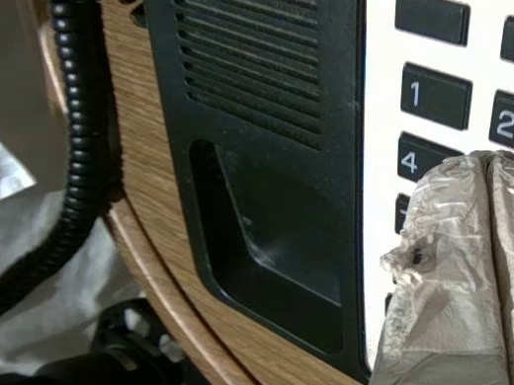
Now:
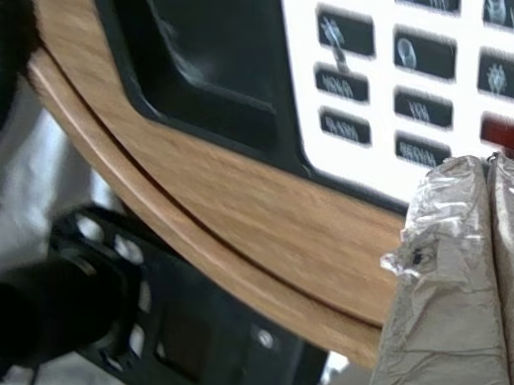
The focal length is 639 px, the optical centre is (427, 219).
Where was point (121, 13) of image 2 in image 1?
[205, 211]
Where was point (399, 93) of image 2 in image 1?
hidden
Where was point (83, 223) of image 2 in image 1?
[130, 315]
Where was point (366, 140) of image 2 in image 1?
hidden
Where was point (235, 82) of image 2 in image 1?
[304, 275]
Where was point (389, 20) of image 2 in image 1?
hidden
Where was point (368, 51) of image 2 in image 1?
hidden
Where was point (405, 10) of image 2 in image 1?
hidden
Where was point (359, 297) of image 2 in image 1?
out of view
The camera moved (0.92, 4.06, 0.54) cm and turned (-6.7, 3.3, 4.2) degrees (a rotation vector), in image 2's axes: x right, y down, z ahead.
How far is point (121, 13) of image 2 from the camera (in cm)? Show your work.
Match in image 1: (205, 211)
Lens distortion: small
With the camera's turn undone = (205, 211) rotated by (6.7, -3.3, -4.2) degrees = (158, 153)
Disparity in y = 153 - 13 = 140 px
Pixels from centre = 153 - 219 = -66 px
Depth = (focal length * move down - pixels from centre * move ahead) / disparity = (639 * 4.06 - (-66) * 0.54) / 140 = (2594.34 - (-35.64)) / 140 = 2629.98 / 140 = 18.8 cm
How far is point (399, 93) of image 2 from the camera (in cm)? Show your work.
Match in image 1: hidden, so can't triangulate
Depth by eye ≈ 14.7 cm
